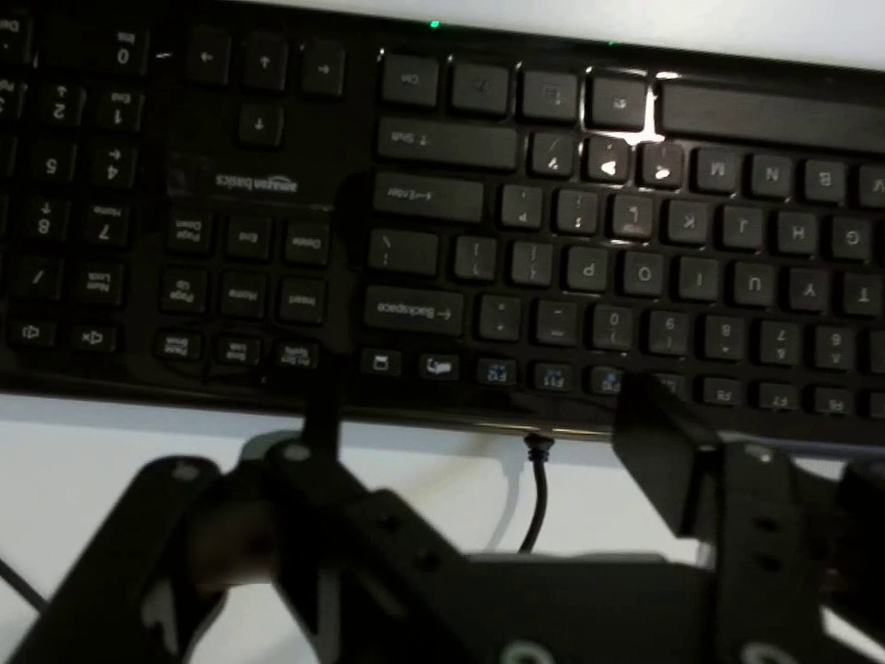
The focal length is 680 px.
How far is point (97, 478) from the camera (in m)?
0.237
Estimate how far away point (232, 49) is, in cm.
22.4
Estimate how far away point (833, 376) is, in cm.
22.7
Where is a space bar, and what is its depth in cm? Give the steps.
Position in the image: (798, 119)
Opposite edges: (797, 145), (802, 99)
Size in the image = sqrt((802 - 797)^2 + (145 - 99)^2) = 46 px
True size ≈ 1.6 cm
Distance = focal length * true size / size in the image = 680 * 1.6 / 46 = 23.7 cm
